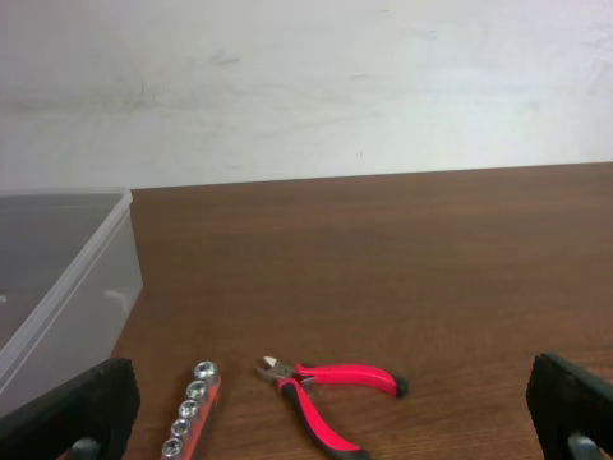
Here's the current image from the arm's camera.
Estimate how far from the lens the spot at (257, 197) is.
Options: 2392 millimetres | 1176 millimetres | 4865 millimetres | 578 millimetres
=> 578 millimetres
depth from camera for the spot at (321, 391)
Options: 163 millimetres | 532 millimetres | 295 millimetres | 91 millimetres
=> 295 millimetres
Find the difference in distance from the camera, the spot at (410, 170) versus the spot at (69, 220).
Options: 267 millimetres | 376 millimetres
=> 267 millimetres
